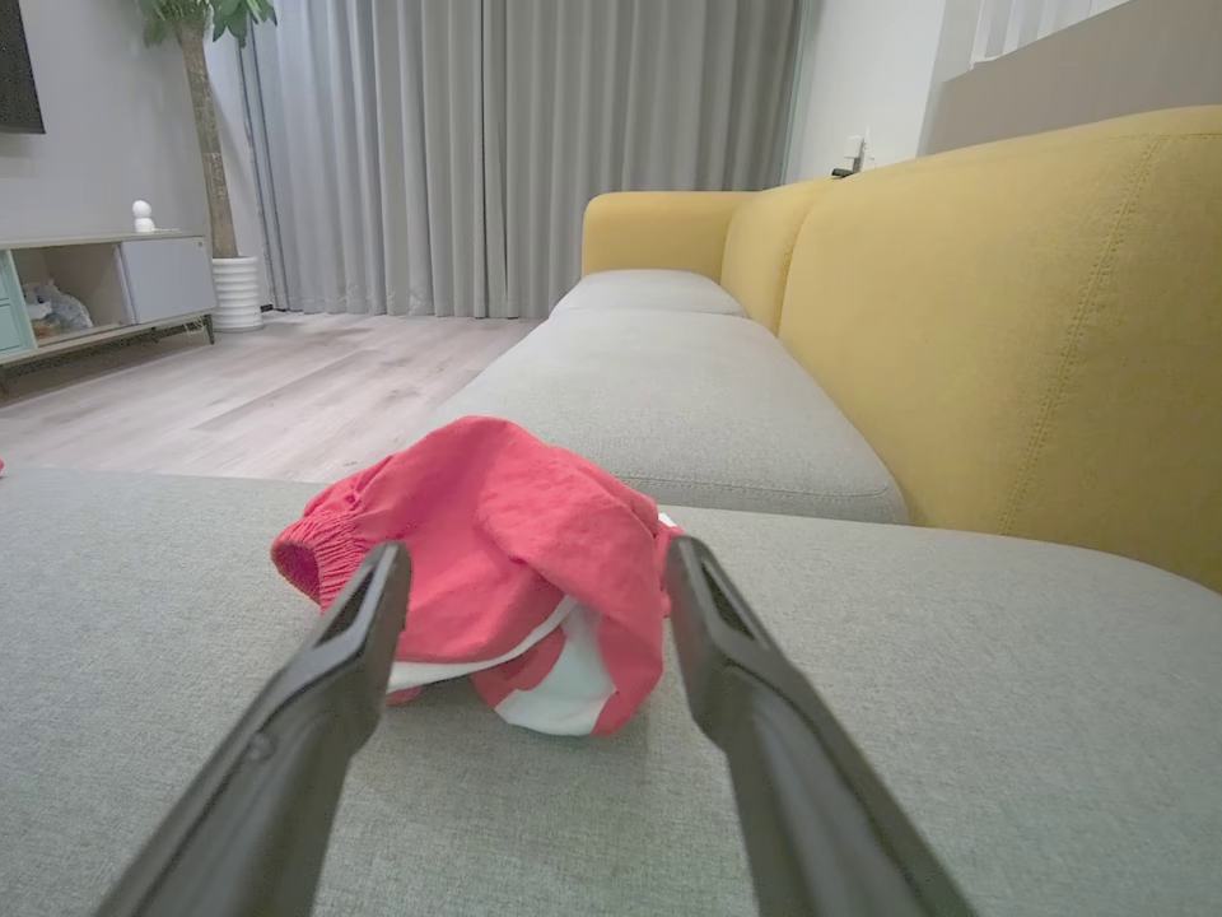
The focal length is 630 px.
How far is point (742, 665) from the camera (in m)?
0.076
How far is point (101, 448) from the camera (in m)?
1.657
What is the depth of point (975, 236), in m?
0.633
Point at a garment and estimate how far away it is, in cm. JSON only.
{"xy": [489, 536], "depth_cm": 23.2}
